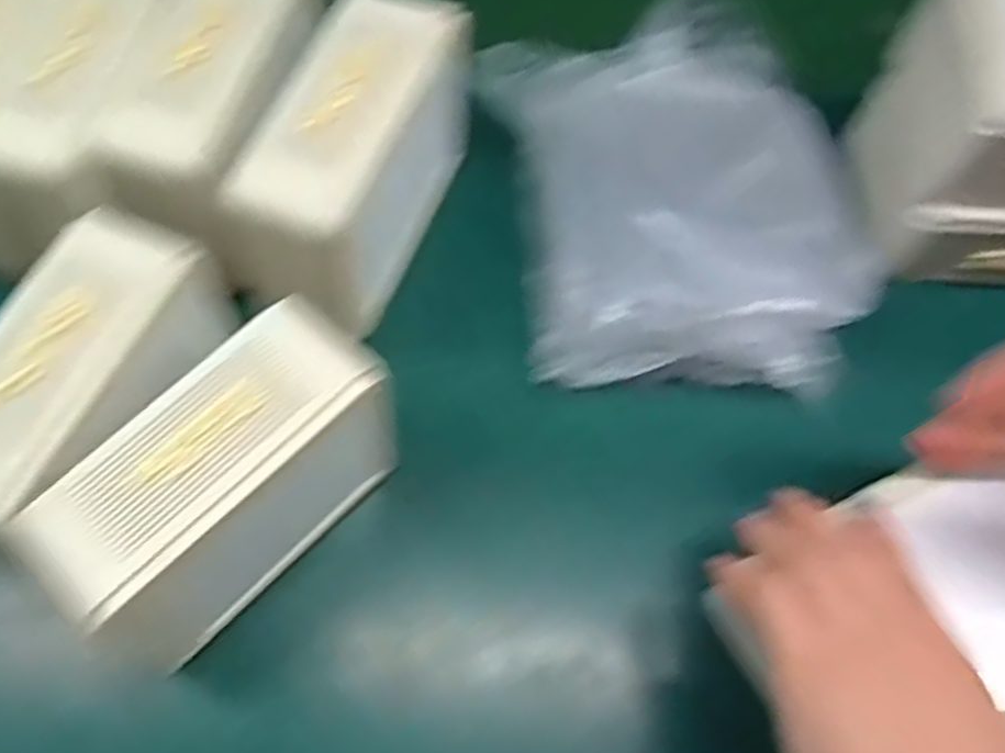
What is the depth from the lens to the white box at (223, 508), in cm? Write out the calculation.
Opposite edges: (63, 616), (377, 357)
Actual size across the line of sight: about 17.3 cm
Size in pixels = sqrt((377 - 63)^2 + (616 - 357)^2) = 407 px
Focal length: about 840 px
Distance from the camera = focal length * actual size / size in pixels = 840 * 17.3 / 407 = 35.7 cm
